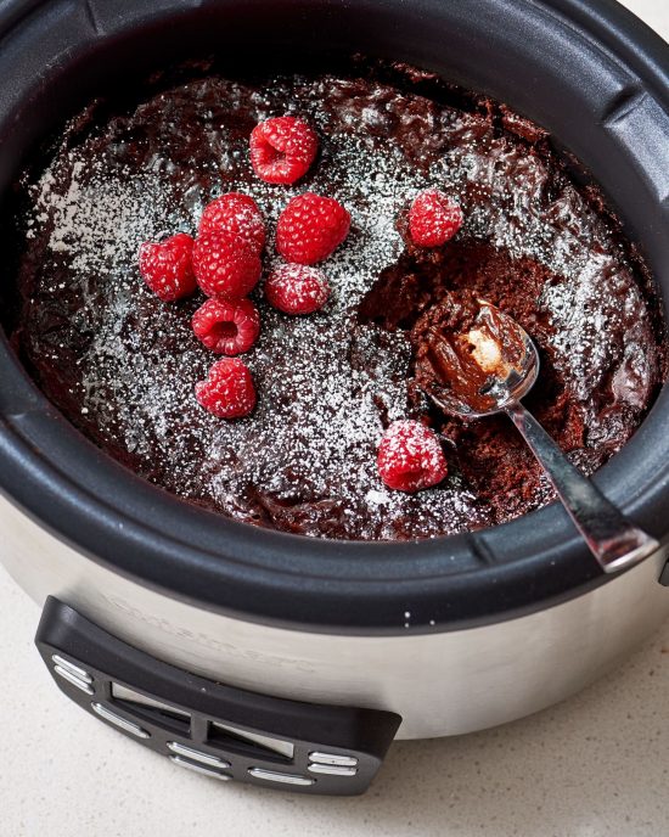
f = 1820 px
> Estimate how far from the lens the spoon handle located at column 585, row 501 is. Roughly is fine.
624mm
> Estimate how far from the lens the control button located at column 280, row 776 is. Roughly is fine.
718mm
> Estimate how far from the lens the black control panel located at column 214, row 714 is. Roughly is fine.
680mm
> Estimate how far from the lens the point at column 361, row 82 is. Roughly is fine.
767mm
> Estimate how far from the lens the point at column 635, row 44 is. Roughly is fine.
714mm
